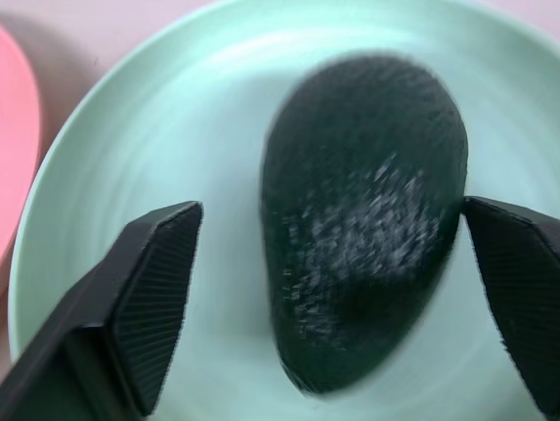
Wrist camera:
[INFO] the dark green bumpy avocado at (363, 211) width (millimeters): 46
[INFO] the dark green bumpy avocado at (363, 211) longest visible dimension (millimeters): 83
